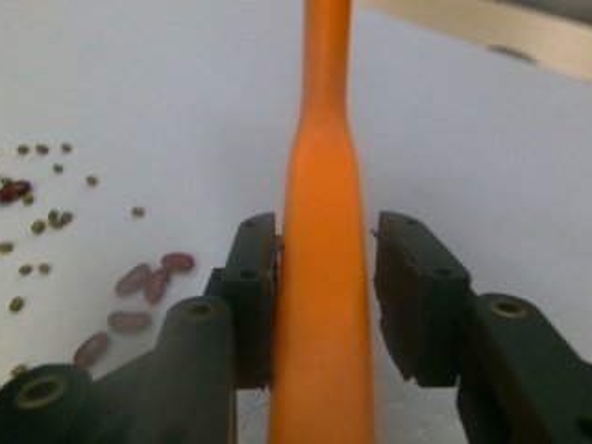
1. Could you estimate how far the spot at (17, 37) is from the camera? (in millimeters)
Approximately 264 millimeters.
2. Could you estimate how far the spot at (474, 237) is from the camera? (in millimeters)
Approximately 183 millimeters.
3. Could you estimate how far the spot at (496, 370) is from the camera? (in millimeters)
Approximately 58 millimeters.
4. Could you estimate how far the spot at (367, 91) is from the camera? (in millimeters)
Approximately 237 millimeters.
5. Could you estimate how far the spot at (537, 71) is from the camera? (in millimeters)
Approximately 249 millimeters.
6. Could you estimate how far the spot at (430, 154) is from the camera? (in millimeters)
Approximately 210 millimeters.
